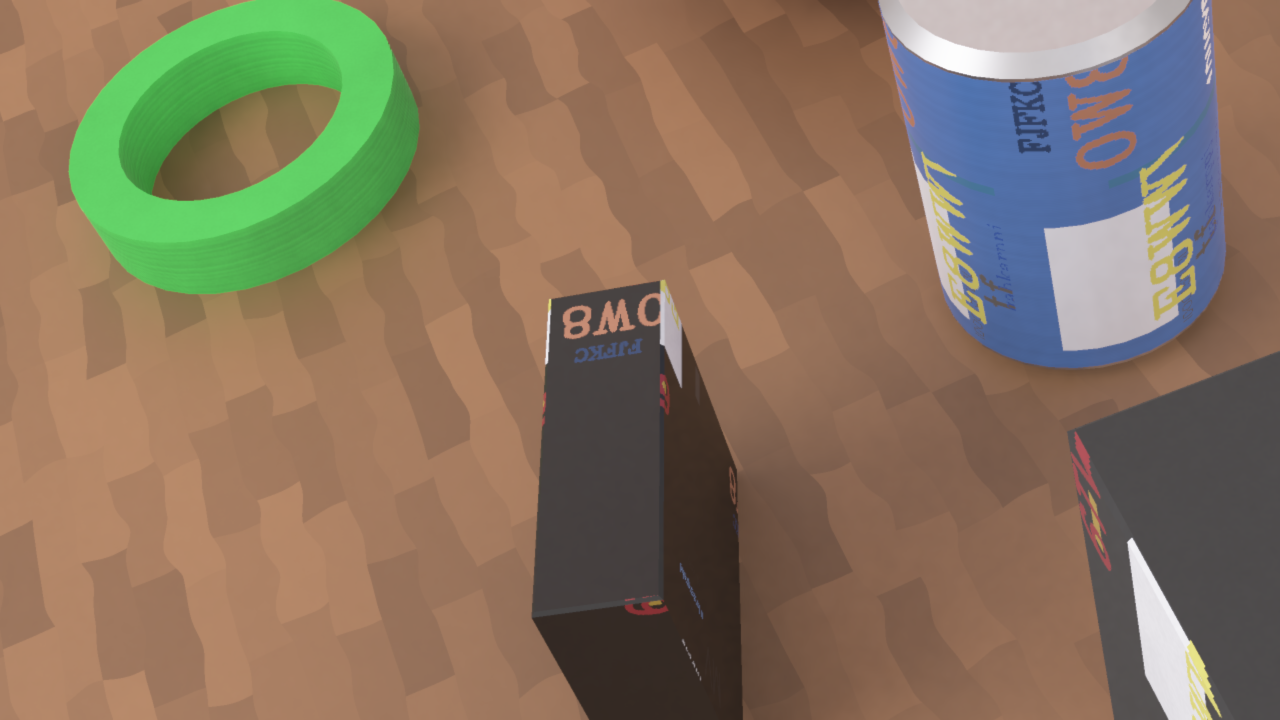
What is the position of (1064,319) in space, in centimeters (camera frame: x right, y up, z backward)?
(10.5, 1.0, -49.0)

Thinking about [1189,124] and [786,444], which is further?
[786,444]

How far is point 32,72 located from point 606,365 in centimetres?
35.6

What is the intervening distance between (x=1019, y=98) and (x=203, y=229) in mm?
270

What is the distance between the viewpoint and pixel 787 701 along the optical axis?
47.0 centimetres

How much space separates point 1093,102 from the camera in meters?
0.434

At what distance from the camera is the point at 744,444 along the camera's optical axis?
522mm

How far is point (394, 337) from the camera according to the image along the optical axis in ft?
1.906

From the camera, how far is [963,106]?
44.4cm

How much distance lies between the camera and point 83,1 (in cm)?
73.4

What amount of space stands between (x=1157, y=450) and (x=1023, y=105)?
0.672 ft

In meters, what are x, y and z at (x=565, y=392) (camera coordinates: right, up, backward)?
(-0.017, -0.007, -0.445)

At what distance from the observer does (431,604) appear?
51.6 centimetres

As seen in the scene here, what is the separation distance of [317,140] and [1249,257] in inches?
10.90

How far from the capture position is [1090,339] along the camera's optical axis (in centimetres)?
49.4

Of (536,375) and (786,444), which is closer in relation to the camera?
(786,444)

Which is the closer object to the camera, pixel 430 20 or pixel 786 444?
pixel 786 444
